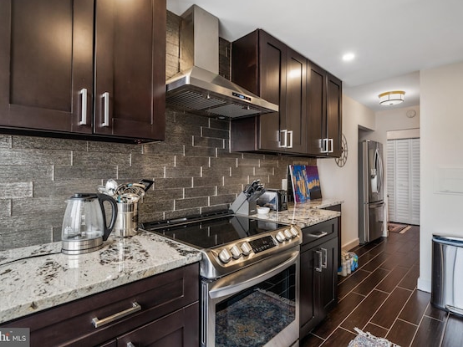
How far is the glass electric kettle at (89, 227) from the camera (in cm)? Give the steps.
Edges: (87, 192), (87, 252)
True size ≈ 28.6 cm
Apparent size = 252 - 192 = 60 px
Focal length ≈ 250 px
Depth = focal length × true size / apparent size = 250 × 28.6 / 60 = 119.2 cm
